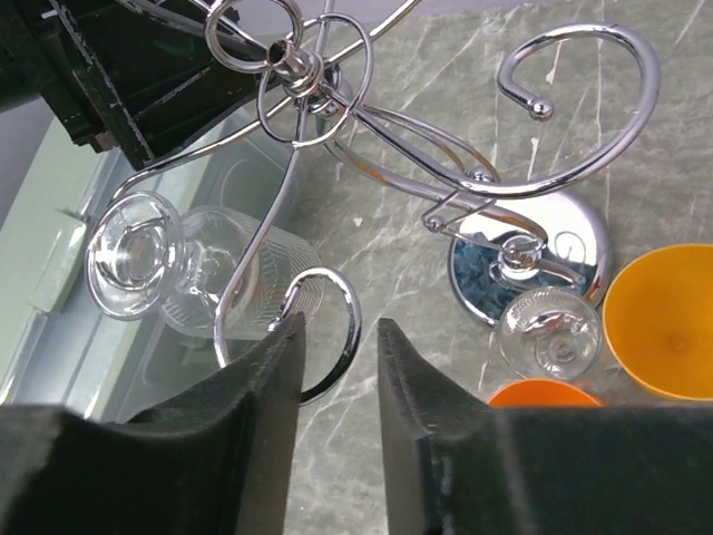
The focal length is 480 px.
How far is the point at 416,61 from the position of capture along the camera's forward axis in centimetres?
57.8

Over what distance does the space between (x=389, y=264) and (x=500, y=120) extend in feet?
0.628

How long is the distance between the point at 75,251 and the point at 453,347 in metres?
0.364

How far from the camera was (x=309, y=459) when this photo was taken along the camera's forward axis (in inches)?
20.36

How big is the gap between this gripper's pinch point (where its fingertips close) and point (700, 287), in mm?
245

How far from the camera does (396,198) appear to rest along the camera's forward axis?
54.4 centimetres

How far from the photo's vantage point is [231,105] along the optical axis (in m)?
0.229

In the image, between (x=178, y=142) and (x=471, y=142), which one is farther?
(x=471, y=142)

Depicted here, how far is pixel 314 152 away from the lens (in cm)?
62.2

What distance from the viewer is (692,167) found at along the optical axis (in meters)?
0.407

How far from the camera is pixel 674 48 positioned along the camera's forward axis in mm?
437

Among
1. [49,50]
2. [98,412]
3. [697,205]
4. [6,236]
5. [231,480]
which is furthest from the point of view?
[6,236]

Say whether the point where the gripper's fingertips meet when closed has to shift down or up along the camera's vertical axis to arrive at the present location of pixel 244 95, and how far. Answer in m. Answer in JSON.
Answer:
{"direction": "up", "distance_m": 0.100}

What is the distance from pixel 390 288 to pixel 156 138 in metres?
0.339

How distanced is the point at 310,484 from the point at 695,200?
452mm

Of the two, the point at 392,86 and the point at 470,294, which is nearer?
the point at 470,294

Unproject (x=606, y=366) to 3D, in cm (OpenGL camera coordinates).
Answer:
(20.9, -8.3, -40.2)

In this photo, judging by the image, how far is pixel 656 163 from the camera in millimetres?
421

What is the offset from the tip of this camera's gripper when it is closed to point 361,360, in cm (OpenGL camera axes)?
(1.0, -8.1, -36.7)

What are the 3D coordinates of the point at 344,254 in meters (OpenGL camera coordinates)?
(-0.014, 0.015, -0.560)

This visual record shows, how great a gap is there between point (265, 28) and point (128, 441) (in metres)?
0.782

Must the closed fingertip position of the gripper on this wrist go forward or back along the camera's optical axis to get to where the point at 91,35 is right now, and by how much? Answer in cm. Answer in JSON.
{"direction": "forward", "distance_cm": 3.2}

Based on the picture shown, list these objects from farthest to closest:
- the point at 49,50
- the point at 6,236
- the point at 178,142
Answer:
the point at 6,236, the point at 178,142, the point at 49,50

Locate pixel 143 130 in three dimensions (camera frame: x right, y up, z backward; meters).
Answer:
(-0.093, 0.060, -0.210)

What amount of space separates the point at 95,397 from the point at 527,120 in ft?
1.632

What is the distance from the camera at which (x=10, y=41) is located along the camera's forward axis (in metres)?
0.179

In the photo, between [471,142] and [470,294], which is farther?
[471,142]
